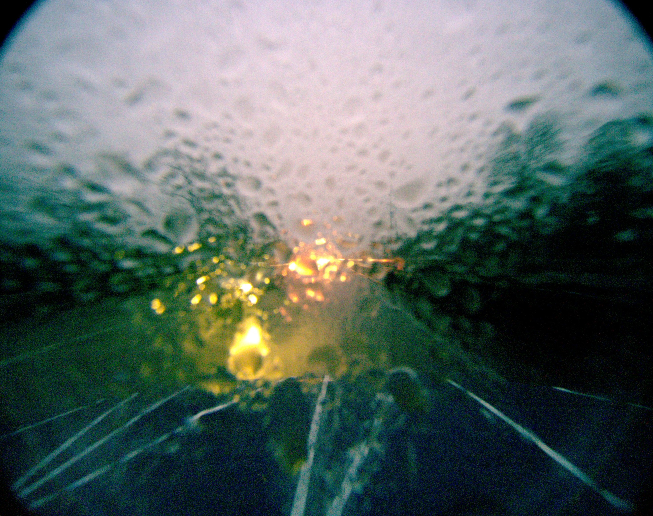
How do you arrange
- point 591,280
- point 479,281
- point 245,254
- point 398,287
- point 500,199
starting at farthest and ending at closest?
point 245,254 → point 500,199 → point 398,287 → point 479,281 → point 591,280

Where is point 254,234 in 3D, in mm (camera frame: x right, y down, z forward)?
(-24822, -8896, 77616)

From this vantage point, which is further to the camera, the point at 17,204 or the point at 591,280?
the point at 17,204

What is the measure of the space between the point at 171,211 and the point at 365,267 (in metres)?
34.1

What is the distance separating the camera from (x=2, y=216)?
20.9m

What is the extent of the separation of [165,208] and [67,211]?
18.5 meters

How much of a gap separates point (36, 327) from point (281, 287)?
28.4ft

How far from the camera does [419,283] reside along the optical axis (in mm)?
11301

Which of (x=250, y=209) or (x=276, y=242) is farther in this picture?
(x=276, y=242)

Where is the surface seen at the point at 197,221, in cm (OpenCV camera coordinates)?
(-2297, -685, 4048)

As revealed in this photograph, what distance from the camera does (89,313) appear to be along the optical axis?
818 centimetres

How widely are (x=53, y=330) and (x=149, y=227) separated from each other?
46.2 metres

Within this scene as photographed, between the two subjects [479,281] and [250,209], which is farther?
[250,209]

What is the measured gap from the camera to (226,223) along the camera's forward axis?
45.6m

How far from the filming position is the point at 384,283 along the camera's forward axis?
12655mm

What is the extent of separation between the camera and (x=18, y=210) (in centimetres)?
2202

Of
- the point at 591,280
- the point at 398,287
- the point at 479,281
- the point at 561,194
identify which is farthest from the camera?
the point at 561,194

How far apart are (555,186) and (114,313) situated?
2007 inches

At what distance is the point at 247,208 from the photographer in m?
41.5

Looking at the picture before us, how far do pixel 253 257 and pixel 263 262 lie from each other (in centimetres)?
760

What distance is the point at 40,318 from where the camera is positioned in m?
7.66

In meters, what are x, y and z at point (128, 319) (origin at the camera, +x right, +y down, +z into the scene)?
(-6.28, 1.86, 7.24)

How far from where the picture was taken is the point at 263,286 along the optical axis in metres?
9.58
